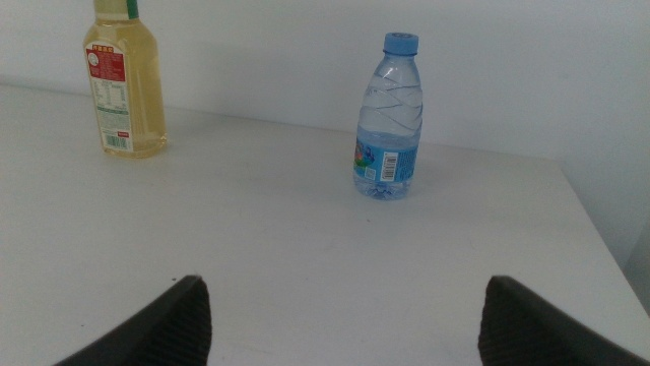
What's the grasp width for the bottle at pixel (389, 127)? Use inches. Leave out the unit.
2.5

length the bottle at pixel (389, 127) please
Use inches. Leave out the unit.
6.6

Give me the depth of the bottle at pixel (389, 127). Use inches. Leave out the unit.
17.9

